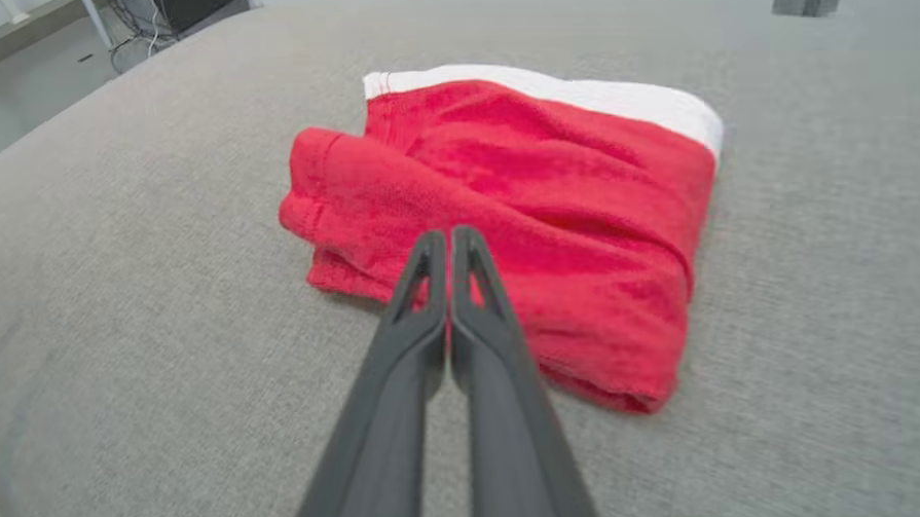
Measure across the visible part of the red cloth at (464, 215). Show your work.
True size: about 16.2 cm
Edge pixels: (290, 183), (694, 258)
Apparent size = sqrt((694 - 290)^2 + (258 - 183)^2) = 411 px
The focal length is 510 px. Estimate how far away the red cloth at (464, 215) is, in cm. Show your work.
Depth = focal length * true size / apparent size = 510 * 16.2 / 411 = 20.1 cm
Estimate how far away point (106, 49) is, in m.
1.74
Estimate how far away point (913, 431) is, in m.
0.15
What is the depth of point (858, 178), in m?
0.22
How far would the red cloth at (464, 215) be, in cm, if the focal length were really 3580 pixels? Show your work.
Depth = focal length * true size / apparent size = 3580 * 16.2 / 411 = 141.1 cm
